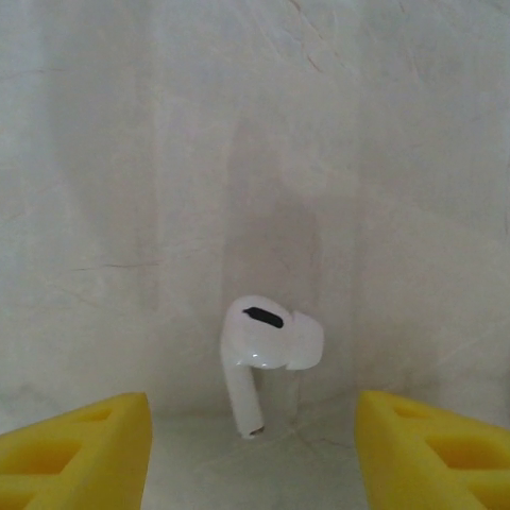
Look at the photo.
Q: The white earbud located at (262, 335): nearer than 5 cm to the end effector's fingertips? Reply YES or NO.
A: YES
